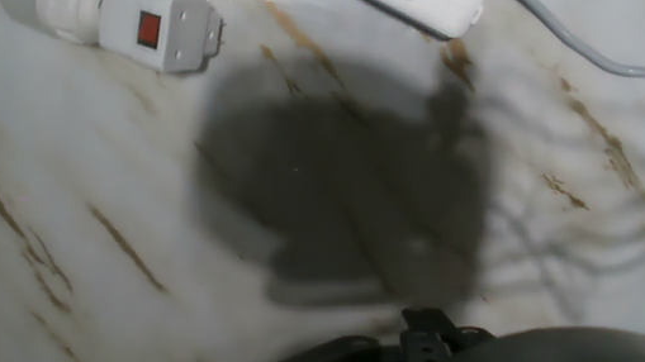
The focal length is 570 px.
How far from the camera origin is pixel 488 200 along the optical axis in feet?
1.403

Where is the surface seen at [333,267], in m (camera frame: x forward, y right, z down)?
(0.442, 0.009, 0.067)

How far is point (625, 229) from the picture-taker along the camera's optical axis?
0.436m

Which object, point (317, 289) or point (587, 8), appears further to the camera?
point (317, 289)

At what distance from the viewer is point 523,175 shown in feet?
1.383

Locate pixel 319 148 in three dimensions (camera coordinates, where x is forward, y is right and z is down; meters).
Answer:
(0.412, -0.002, -0.023)

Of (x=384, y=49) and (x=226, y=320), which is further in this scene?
(x=226, y=320)

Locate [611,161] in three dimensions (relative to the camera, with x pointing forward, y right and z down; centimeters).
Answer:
(41.9, 21.1, -1.4)

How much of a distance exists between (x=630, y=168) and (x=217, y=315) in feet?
1.088

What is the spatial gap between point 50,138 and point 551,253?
0.381 m

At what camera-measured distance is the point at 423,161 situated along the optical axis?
0.417 meters

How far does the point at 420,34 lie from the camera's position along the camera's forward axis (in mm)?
389

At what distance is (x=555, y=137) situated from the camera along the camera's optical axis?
41.3 cm

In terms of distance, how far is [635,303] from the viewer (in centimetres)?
45.7

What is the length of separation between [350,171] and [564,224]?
169 mm

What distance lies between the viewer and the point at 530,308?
0.457m

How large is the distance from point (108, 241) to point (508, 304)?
31.5 centimetres

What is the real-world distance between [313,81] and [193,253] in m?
0.160

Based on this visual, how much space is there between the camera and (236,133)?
1.340 feet

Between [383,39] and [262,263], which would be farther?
[262,263]

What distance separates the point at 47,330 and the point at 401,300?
0.920 ft
